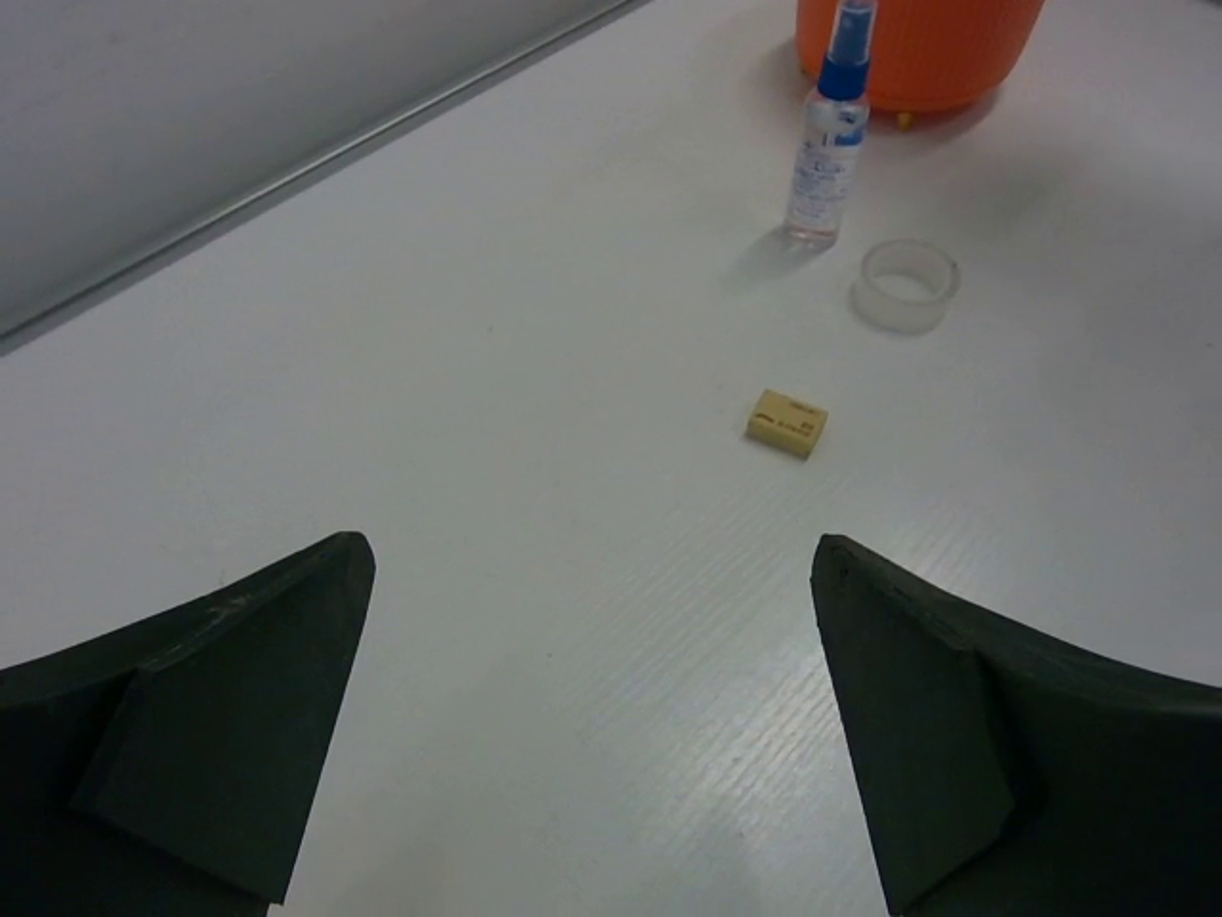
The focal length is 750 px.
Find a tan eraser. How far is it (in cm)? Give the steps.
Pixel: (787, 423)
Edge pixels: (753, 411), (819, 437)
Span in the image = √((819 - 753)² + (437 - 411)²) = 71 px
Actual span ≈ 3.2 cm
Distance from the camera = focal length · actual span / span in the image = 750 · 3.2 / 71 = 33.8 cm
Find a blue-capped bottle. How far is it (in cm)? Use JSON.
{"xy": [831, 144], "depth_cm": 36.9}
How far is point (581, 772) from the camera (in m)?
0.278
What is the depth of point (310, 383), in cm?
38.7
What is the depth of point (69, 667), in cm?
8.1
